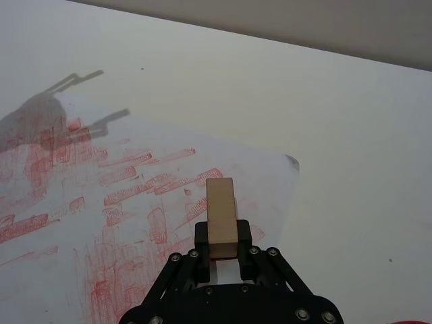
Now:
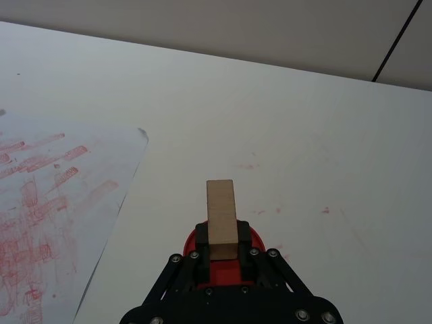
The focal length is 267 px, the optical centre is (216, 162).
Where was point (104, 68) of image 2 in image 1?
[237, 69]
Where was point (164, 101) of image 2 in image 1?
[317, 119]
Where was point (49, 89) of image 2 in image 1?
[177, 91]
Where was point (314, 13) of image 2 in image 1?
out of view
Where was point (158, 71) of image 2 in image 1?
[306, 76]
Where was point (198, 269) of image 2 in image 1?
on the gripper
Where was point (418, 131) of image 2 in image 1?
out of view
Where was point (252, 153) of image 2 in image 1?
out of view
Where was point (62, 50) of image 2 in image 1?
[190, 45]
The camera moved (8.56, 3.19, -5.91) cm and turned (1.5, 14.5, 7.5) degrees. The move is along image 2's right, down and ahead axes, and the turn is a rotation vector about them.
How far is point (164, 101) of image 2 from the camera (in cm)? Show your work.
Match in image 1: (317, 119)
Lens distortion: small
With the camera's turn undone = (317, 119) rotated by (-1.5, -14.5, -7.5) degrees = (240, 121)
Disparity in x = 240 - 164 = 76 px
Pixels from centre = 240 - 216 = 24 px
Depth = (focal length · move right - pixels from centre · move ahead) / disparity = (267 · 8.56 - 24 · (-5.91)) / 76 = (2285.52 - (-141.84)) / 76 = 2427.36 / 76 = 31.9 cm
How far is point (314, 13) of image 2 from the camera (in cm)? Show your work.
Match in image 1: out of view, so can't triangulate
Depth ≈ 30.3 cm
